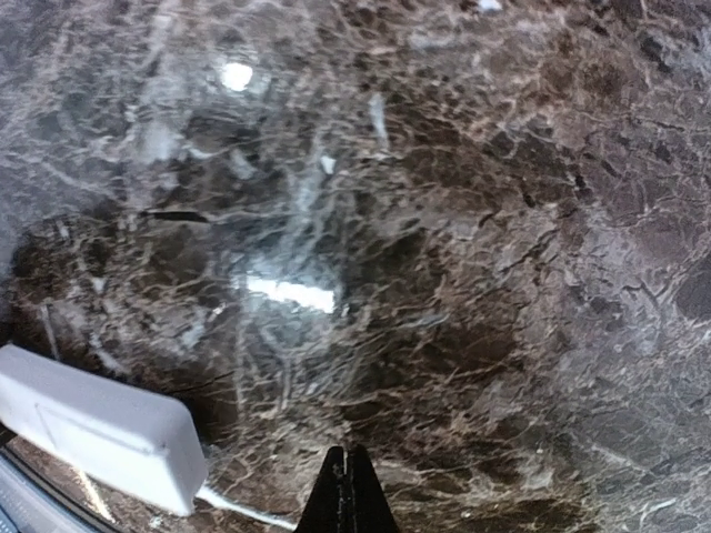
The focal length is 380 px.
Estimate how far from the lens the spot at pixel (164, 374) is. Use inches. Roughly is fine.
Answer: 4 in
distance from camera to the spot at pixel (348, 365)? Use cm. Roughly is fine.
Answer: 9 cm
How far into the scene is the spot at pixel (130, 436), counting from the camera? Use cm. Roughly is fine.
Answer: 9 cm
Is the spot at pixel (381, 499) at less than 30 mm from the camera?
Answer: No
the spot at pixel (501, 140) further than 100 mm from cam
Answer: No
